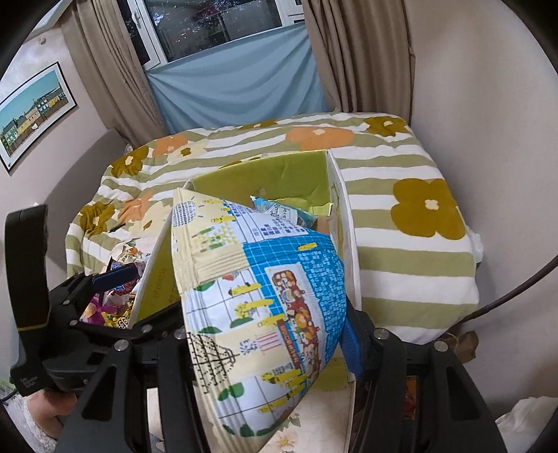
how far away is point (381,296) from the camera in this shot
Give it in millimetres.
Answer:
441
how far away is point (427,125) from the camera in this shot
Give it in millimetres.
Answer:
819
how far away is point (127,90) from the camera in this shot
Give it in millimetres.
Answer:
909
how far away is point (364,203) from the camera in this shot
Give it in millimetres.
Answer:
594
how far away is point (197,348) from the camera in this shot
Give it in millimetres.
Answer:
59
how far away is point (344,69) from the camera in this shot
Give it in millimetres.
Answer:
881
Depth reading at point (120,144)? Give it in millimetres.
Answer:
1194
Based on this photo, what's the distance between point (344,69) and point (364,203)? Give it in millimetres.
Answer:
892
